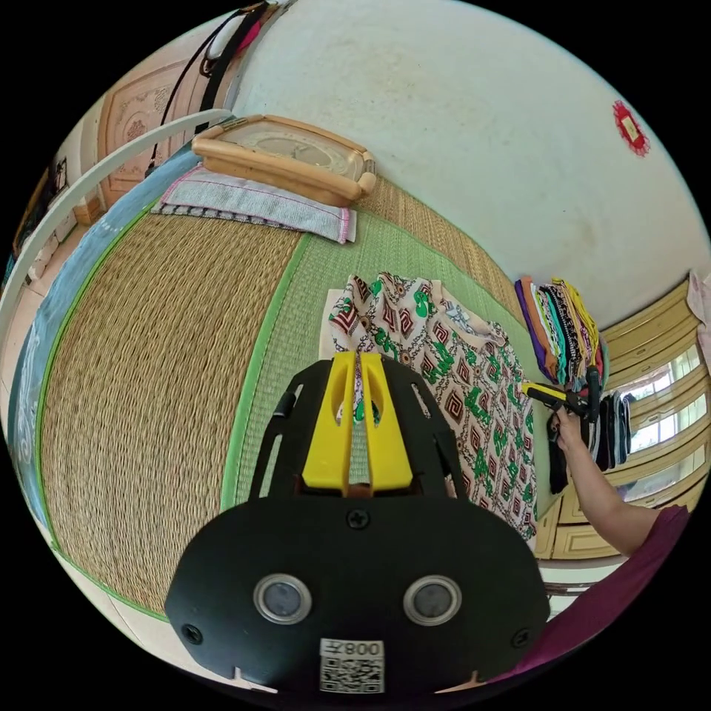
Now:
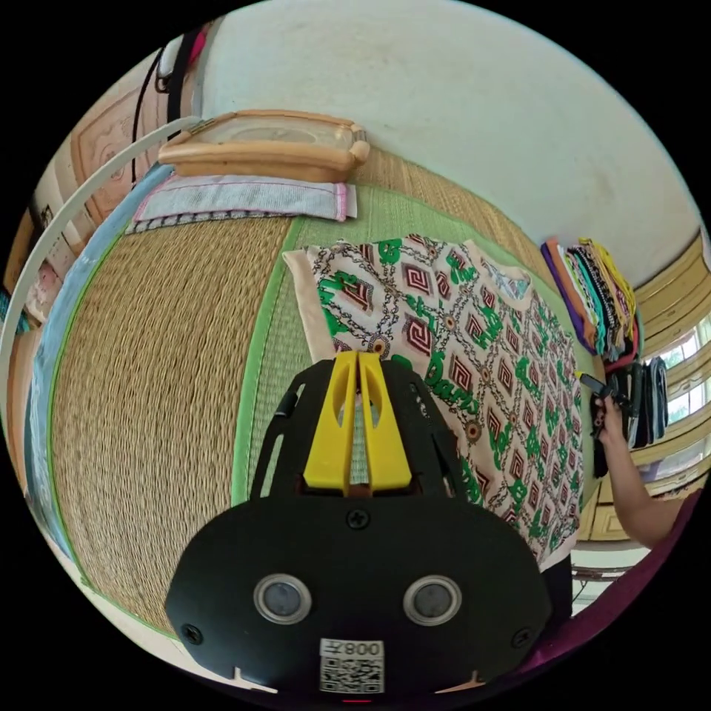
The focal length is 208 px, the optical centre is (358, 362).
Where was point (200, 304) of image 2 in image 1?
[219, 292]
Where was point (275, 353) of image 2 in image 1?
[279, 342]
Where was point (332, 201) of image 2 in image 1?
[337, 224]
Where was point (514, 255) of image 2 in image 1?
[485, 288]
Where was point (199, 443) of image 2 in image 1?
[205, 405]
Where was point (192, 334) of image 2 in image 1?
[210, 315]
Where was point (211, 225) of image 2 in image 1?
[233, 225]
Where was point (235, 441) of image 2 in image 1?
[237, 406]
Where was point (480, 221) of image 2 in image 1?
[459, 256]
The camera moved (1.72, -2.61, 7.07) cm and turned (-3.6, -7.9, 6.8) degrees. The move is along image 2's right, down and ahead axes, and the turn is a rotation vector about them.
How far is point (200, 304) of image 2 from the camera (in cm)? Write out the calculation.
Same point in image 1: (219, 292)
Lens distortion: too large to triangulate
Depth by eye ≈ 21.5 cm
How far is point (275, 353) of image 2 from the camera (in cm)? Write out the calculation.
Same point in image 1: (279, 342)
Lens distortion: small
Without the rotation = (279, 342) rotated by (3.6, 7.9, -6.8) degrees = (307, 337)
Disparity in x = 307 − 275 = 32 px
Pixels from centre = 307 − 358 = -51 px
Depth = (focal length × move right − pixels from centre × move ahead) / disparity = (208 × 1.72 − (-51) × 7.07) / 32 = (357.76 − (-360.57)) / 32 = 718.33 / 32 = 22.4 cm
